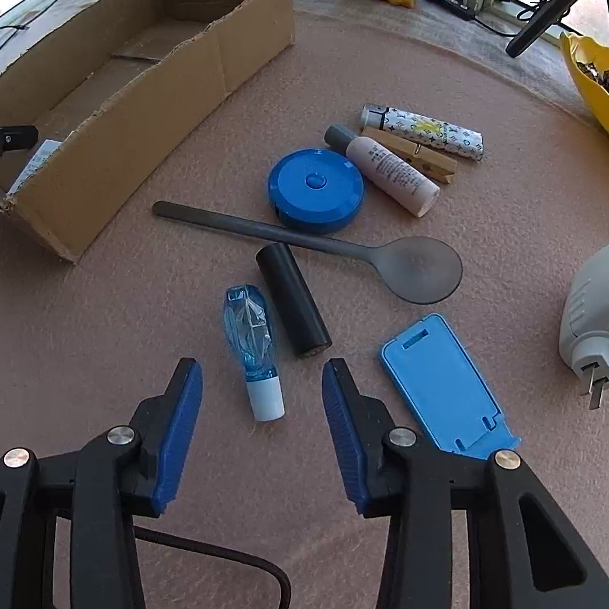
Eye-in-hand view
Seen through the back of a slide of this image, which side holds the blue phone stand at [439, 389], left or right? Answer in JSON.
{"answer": "left"}
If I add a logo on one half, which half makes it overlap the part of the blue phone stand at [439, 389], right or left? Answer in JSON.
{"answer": "right"}
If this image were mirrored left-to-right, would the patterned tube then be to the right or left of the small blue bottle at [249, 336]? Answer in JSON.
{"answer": "left"}
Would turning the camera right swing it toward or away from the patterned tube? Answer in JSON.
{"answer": "toward"}
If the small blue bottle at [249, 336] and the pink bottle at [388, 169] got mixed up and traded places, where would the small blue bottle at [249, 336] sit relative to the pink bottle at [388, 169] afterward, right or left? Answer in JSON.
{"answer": "right"}
